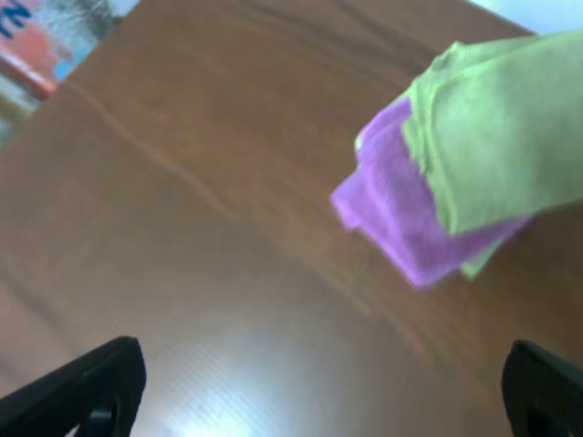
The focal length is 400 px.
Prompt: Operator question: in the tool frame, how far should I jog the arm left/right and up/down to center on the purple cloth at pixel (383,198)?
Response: right 0.047 m, then down 0.044 m

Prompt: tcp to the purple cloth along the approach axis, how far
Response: 0.201 m

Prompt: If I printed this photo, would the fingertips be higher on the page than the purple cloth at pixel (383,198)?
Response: no

